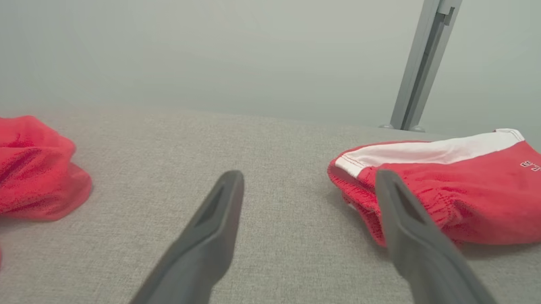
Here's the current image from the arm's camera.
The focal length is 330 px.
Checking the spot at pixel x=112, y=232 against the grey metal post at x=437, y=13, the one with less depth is the spot at pixel x=112, y=232.
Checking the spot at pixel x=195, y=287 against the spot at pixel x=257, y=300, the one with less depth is the spot at pixel x=195, y=287.
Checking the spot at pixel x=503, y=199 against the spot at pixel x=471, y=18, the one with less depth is the spot at pixel x=503, y=199.
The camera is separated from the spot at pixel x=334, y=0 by 0.613m.
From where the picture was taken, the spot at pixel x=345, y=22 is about 0.631m away.
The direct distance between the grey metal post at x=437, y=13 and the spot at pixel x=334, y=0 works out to 0.207m.
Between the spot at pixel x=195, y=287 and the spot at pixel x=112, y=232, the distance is 0.206m.
